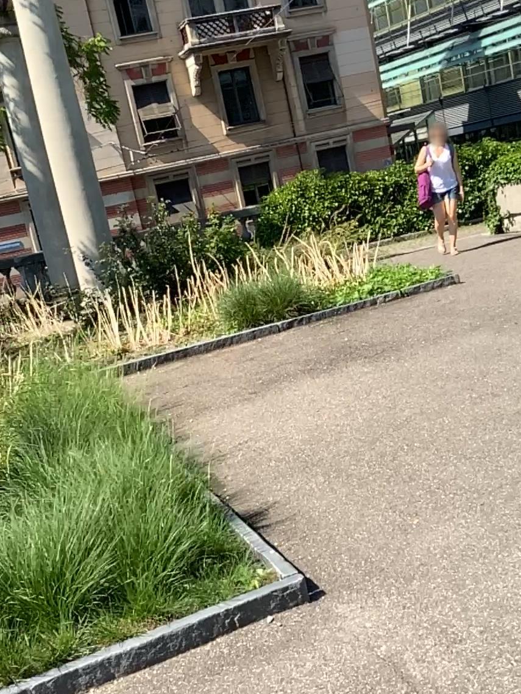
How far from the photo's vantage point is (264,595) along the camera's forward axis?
10.8 ft

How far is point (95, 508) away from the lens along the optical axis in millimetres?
3464

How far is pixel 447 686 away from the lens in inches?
101

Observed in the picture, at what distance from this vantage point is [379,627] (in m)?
3.00

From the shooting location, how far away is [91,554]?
11.2 ft

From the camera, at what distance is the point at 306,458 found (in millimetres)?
4715

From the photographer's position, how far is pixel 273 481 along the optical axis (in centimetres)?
447
